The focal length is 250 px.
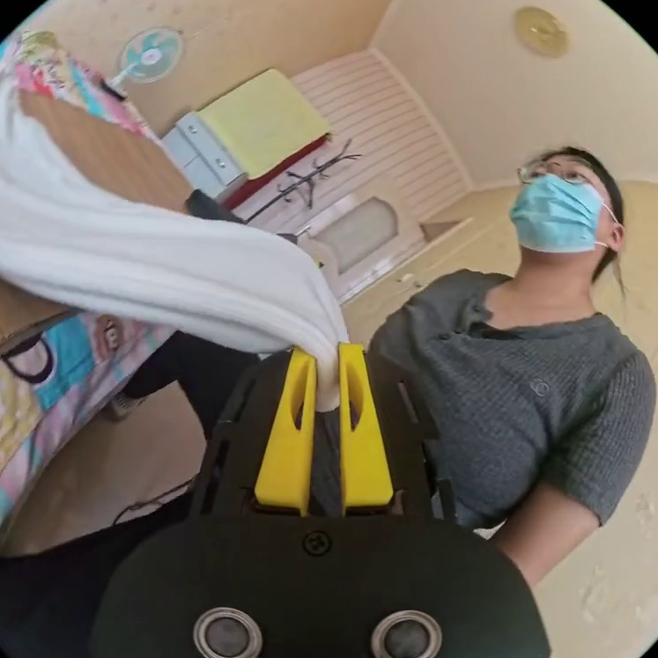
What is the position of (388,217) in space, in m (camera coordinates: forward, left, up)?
(2.732, -0.699, 1.327)

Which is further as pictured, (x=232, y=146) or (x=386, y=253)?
(x=386, y=253)

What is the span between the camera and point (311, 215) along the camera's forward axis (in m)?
2.61

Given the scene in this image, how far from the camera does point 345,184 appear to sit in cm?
253.4

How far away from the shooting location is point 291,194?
8.085 feet

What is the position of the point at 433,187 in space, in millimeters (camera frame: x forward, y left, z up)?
(2630, -1272, 1760)

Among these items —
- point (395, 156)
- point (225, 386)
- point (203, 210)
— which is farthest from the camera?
point (395, 156)

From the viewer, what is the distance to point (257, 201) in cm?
247.2

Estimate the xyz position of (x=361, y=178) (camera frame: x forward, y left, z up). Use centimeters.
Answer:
(253.0, -36.4, 171.3)

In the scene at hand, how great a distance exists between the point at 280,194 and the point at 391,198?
4.145 ft

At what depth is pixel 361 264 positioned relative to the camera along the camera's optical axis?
2.87 meters

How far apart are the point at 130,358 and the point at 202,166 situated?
230.4 centimetres

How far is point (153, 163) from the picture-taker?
824 mm

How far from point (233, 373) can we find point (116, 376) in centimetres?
27.5

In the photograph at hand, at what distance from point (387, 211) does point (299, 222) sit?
1018 millimetres

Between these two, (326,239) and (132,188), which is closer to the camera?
(132,188)

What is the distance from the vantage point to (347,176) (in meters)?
2.50

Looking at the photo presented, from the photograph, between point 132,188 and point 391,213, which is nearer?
point 132,188

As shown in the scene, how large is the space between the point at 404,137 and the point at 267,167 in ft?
5.50

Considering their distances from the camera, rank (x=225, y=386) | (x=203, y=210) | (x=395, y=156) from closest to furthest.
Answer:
(x=225, y=386)
(x=203, y=210)
(x=395, y=156)

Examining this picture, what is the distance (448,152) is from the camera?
2474mm

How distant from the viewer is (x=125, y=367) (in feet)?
1.19

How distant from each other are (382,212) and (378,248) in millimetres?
434
